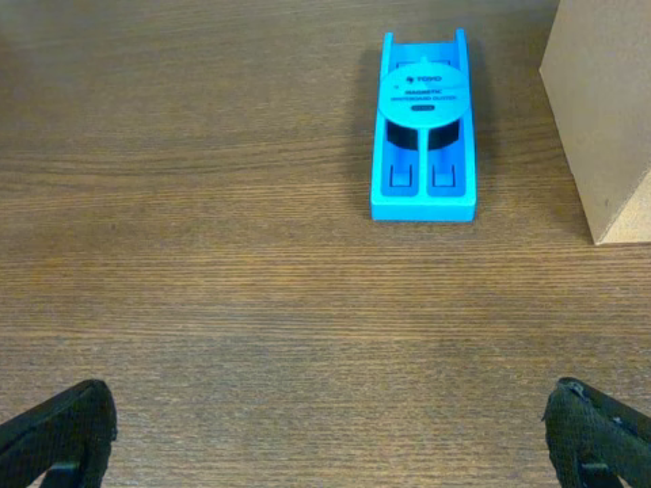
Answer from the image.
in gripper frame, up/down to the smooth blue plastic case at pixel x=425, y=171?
0.007 m up
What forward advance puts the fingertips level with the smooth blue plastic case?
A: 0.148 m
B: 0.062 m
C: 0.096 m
A: 0.148 m
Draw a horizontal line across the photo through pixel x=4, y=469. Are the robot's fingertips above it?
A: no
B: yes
B: yes
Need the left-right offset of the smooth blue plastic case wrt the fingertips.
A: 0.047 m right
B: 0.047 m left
A: 0.047 m right
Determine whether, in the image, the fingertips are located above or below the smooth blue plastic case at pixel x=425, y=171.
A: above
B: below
B: below
